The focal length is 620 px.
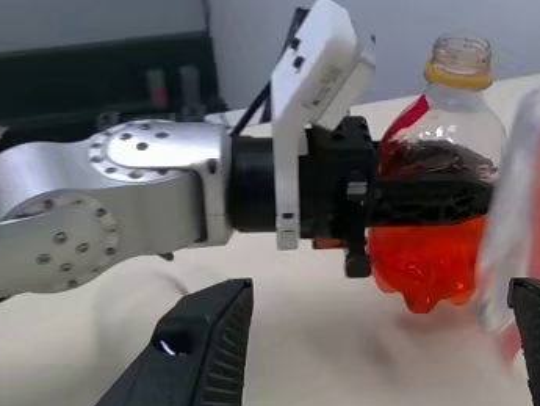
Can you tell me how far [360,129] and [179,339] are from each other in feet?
0.782

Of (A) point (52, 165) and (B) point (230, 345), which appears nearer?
(B) point (230, 345)

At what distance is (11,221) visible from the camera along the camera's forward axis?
26.4 centimetres

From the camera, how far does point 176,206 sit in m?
0.291

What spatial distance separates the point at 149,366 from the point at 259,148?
0.769 feet

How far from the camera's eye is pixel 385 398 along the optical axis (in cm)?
30.9

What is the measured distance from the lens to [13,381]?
351 millimetres

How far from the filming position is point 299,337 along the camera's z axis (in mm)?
360

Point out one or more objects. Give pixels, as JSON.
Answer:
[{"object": "bright red translucent drink", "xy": [428, 246]}]

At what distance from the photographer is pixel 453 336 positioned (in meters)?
0.345

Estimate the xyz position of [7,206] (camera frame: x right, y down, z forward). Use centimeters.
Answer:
(-10.8, 0.2, 26.4)

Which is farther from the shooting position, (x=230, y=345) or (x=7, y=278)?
(x=7, y=278)

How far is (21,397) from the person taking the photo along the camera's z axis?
34.0cm

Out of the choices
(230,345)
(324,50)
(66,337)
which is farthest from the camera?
(66,337)

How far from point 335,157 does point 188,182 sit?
6.9 cm

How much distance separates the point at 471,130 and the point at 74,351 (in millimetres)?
259

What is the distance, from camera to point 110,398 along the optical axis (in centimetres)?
6.9

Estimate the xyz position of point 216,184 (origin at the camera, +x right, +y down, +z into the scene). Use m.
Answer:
(-0.024, -0.008, 0.292)
